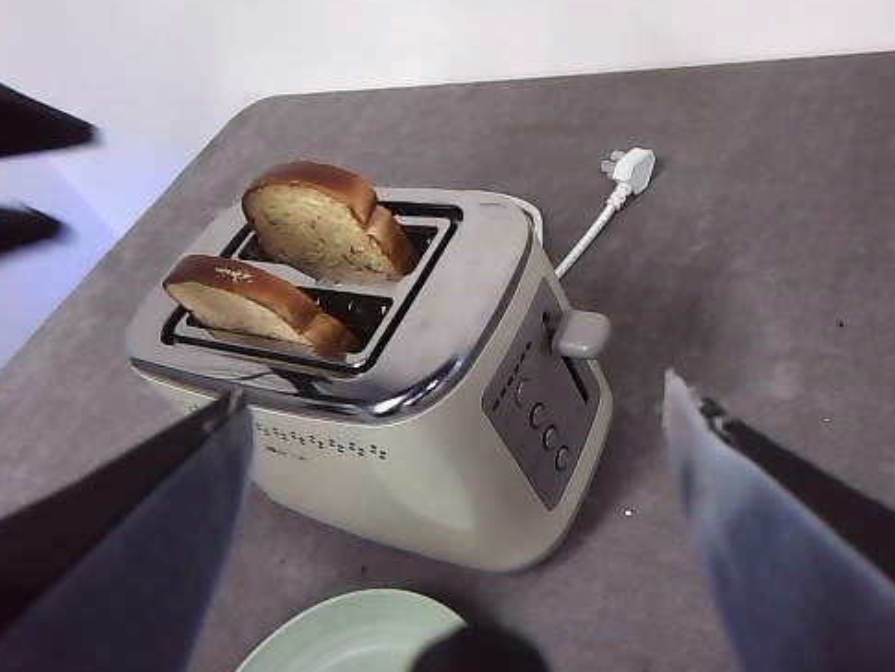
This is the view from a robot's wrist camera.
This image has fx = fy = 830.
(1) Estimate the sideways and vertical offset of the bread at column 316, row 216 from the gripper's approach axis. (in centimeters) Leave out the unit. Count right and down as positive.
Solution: [-8.3, 8.0]
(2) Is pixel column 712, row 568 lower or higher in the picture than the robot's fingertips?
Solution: lower
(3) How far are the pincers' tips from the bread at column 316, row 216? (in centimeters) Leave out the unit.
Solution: 34.9
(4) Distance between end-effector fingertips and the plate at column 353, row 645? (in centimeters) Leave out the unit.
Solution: 42.2
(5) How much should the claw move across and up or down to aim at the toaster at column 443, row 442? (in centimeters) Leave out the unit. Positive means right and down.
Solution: [-0.9, 15.6]
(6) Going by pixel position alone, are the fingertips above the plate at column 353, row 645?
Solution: yes
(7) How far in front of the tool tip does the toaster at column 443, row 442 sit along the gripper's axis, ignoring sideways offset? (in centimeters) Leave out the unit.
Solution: 22.0
